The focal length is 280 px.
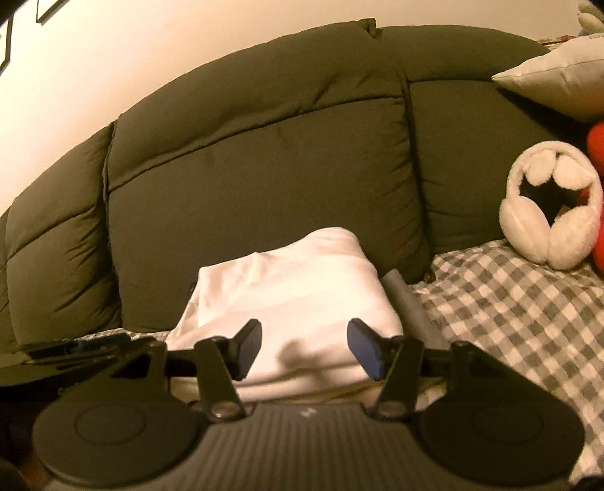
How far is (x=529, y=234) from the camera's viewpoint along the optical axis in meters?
0.283

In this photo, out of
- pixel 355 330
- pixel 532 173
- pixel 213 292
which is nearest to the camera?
pixel 355 330

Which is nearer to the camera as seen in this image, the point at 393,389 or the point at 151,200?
the point at 393,389

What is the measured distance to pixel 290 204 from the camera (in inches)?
14.83

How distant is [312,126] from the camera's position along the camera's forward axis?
367 millimetres

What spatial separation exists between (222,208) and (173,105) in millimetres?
228

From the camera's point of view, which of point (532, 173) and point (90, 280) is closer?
point (532, 173)

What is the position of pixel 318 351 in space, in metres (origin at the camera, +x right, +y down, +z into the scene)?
(0.007, 0.061, 0.180)

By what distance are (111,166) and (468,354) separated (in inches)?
25.47

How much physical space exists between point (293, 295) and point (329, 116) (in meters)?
0.274

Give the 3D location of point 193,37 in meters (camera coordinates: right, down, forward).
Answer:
(-0.268, -0.515, 0.457)

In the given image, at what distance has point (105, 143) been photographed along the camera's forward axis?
1.536 feet

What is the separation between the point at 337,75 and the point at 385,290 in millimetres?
317

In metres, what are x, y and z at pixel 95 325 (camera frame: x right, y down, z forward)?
(-0.469, 0.143, 0.474)

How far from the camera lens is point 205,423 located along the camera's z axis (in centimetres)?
5.2

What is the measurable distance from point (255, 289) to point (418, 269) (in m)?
0.265

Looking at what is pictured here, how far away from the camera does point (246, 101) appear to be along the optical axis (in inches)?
14.72

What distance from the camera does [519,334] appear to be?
0.235 metres

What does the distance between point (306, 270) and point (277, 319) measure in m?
0.058

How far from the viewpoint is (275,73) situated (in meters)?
0.362

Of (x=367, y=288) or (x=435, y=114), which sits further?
(x=435, y=114)

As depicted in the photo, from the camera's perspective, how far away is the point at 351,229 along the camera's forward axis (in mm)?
371

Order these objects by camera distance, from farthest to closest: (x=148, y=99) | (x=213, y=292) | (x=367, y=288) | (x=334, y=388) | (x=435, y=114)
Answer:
(x=148, y=99)
(x=435, y=114)
(x=213, y=292)
(x=367, y=288)
(x=334, y=388)
